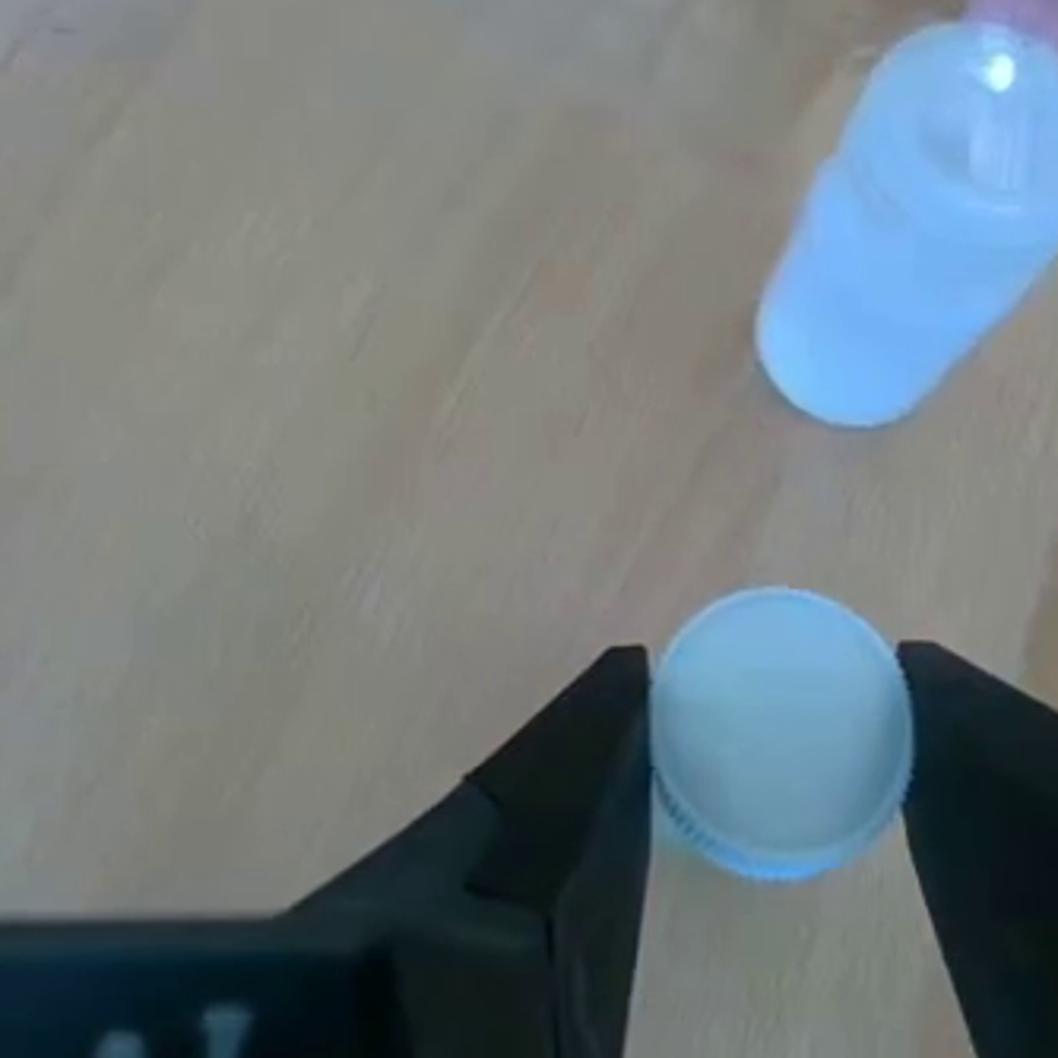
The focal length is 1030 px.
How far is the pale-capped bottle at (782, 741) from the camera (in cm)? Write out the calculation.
Actual size ≈ 2.7 cm
Endpoints: (782, 587), (782, 879)
Size in the image = 879 − 587 = 292 px
Distance from the camera = focal length × actual size / size in the image = 1030 × 2.7 / 292 = 9.5 cm
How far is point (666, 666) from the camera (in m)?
0.10
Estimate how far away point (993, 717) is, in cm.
8.6
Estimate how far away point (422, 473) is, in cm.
16.3
